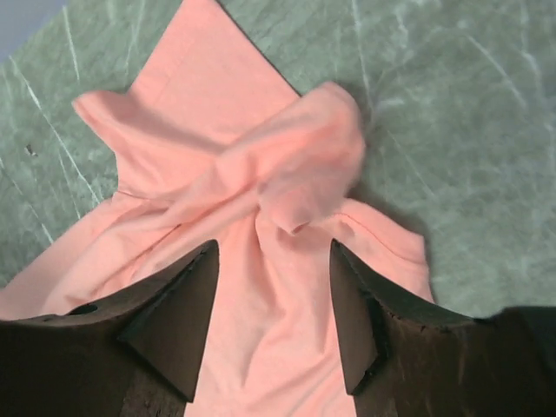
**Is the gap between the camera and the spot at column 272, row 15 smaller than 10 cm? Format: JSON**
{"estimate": false}

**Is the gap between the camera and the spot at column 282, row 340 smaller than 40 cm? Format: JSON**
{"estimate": true}

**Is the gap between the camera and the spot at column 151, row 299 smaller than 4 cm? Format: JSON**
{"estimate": false}

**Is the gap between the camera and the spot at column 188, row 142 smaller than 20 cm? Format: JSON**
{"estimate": false}

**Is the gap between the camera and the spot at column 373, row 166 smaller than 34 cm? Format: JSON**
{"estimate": true}

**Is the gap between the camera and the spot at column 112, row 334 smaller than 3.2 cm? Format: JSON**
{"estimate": false}

